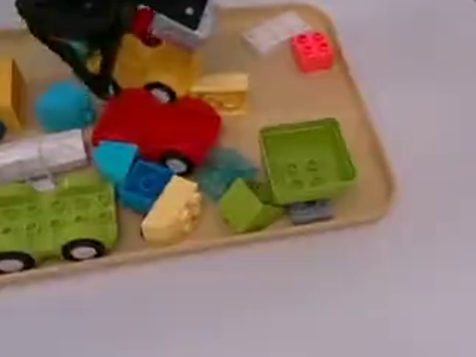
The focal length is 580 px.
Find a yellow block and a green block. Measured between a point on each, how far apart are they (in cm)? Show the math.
Yellow block: at (173, 219), depth ~ 41.1 cm
Green block: at (245, 211), depth ~ 42.5 cm
Gap across the image ~ 5.0 cm
Depth gap = 42.5 - 41.1 = 1.4 cm
Straight-line distance = sqrt(gap across the image**2 + depth gap**2) = sqrt(5.0**2 + 1.4**2) = 5.2 cm
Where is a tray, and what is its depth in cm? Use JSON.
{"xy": [286, 95], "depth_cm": 52.8}
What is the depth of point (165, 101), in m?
0.477
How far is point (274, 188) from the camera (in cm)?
41.5
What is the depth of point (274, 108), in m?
0.517
